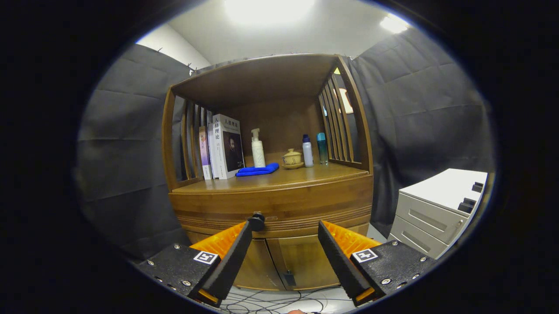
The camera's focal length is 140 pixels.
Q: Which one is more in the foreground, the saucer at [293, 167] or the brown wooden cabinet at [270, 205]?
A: The brown wooden cabinet
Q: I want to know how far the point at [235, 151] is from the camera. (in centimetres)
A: 55.2 cm
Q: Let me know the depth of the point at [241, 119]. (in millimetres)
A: 632 mm
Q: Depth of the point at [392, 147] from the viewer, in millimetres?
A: 866 mm
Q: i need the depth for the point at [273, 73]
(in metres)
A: 0.372 m
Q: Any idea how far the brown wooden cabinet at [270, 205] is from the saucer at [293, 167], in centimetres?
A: 25.6 cm
